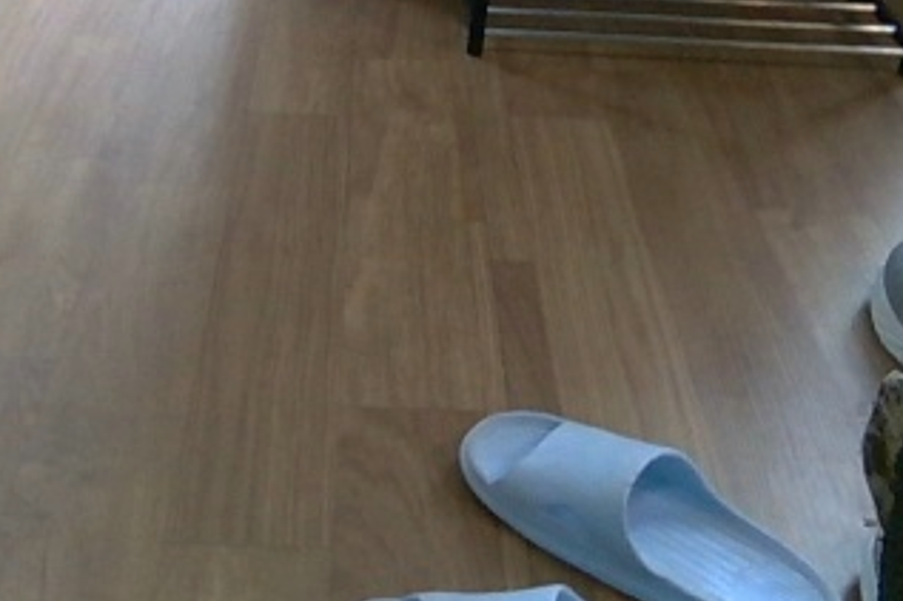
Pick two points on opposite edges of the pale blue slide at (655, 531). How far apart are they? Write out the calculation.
Physical size ≈ 8.9 cm
Edges: (625, 590), (691, 464)
Apparent size = sqrt((691 - 625)^2 + (590 - 464)^2) = 142 px
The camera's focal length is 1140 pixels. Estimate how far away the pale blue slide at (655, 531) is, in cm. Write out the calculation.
Depth = focal length * physical size / apparent size = 1140 * 8.9 / 142 = 71.5 cm
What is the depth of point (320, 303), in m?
0.903
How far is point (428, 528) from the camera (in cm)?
71.8
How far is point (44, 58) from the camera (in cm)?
126.4
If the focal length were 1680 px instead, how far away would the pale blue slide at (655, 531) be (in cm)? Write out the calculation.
Depth = focal length * physical size / apparent size = 1680 * 8.9 / 142 = 105.3 cm
